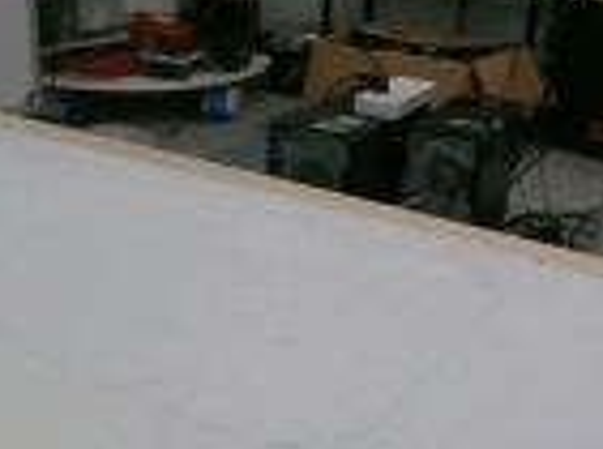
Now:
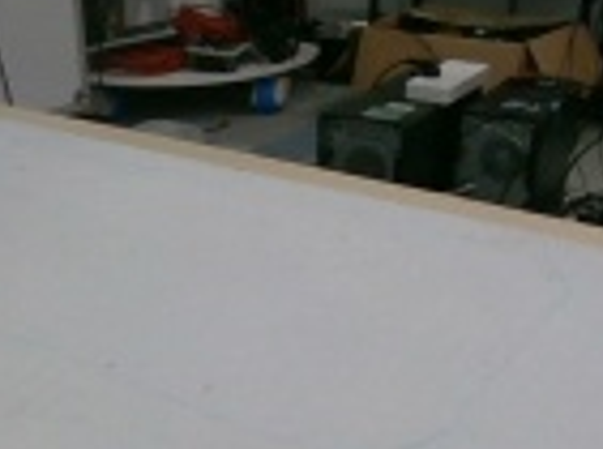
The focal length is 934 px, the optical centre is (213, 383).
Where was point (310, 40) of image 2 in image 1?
[262, 51]
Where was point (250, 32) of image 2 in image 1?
[203, 40]
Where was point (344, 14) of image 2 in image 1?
[296, 27]
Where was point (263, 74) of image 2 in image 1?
[215, 83]
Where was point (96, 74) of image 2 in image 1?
[48, 76]
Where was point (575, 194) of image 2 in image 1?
[516, 211]
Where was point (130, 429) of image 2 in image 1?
[80, 417]
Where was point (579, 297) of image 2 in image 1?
[508, 304]
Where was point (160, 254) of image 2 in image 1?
[112, 252]
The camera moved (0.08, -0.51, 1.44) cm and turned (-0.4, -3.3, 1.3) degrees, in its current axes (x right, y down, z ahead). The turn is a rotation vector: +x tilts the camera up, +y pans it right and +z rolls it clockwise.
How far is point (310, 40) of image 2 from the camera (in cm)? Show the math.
Match in image 1: (262, 51)
Lens distortion: small
Corrected for the turn = (262, 51) rotated by (0.4, 3.3, -1.3) degrees = (309, 40)
Disparity in x = 309 - 310 = -1 px, too small to triangulate
Estimated depth ≈ 314.8 cm
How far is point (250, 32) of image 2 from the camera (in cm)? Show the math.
Match in image 1: (203, 40)
Lens distortion: small
Corrected for the turn = (203, 40) rotated by (0.4, 3.3, -1.3) degrees = (249, 32)
Disparity in x = 249 - 250 = -1 px, too small to triangulate
Estimated depth ≈ 303.8 cm
